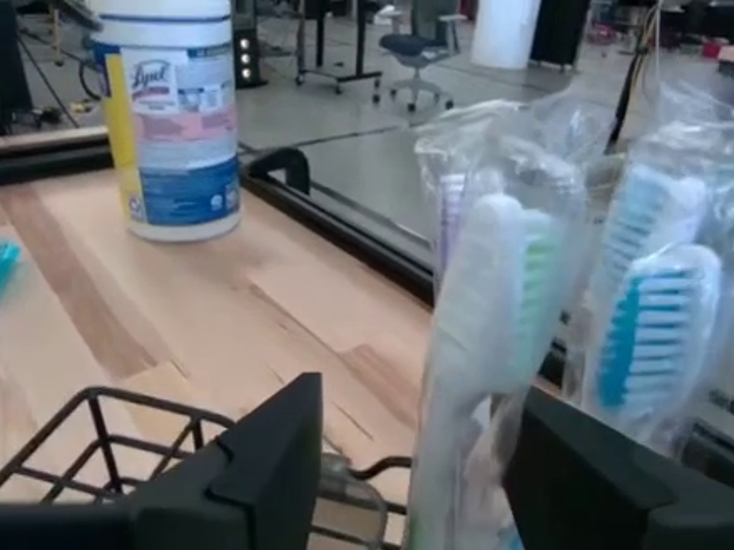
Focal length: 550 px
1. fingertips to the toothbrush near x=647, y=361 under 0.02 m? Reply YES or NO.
NO
